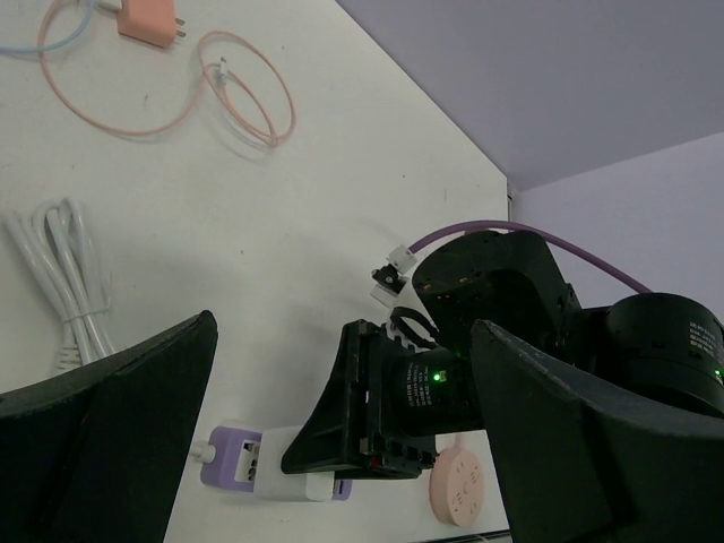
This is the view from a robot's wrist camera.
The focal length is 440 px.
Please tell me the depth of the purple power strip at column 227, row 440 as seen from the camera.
376 mm
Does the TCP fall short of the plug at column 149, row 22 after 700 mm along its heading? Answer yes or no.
no
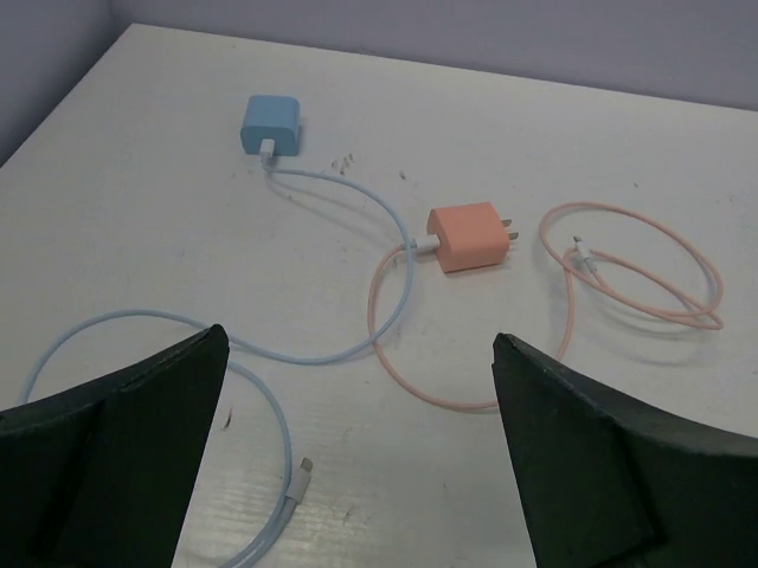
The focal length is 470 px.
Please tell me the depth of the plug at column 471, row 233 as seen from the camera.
300 mm
